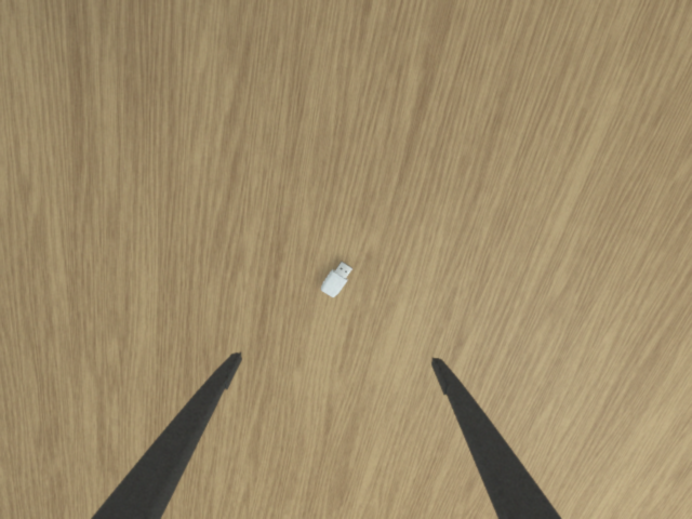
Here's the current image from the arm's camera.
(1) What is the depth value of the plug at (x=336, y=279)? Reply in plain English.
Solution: That's 316 mm.
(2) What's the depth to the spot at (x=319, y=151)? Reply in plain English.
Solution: Estimated at 288 mm.
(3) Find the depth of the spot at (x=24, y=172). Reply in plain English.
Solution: Around 292 mm.
